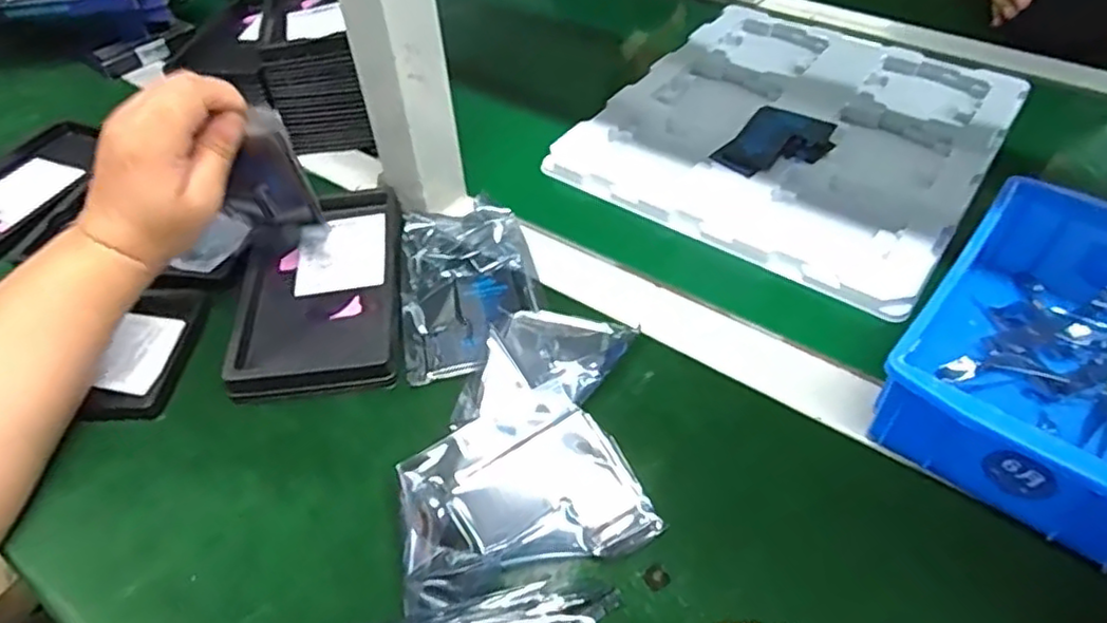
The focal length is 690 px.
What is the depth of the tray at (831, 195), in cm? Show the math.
Opposite edges: (549, 145), (918, 300)
Real span ≈ 32.0 cm
Span in pixels = √((918 - 549)² + (300 - 145)²) = 400 px
Distance = focal length · real span / span in pixels = 690 · 32.0 / 400 = 55.2 cm
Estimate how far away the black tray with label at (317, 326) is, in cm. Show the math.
Opposite edges: (321, 197), (321, 391)
Real span ≈ 12.2 cm
Span in pixels = 391 - 197 = 194 px
Distance = focal length · real span / span in pixels = 690 · 12.2 / 194 = 43.4 cm
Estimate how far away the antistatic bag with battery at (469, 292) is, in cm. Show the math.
Opposite edges: (475, 200), (474, 371)
Real span ≈ 10.7 cm
Span in pixels = √((475 - 474)² + (371 - 200)²) = 171 px
Distance = focal length · real span / span in pixels = 690 · 10.7 / 171 = 43.2 cm
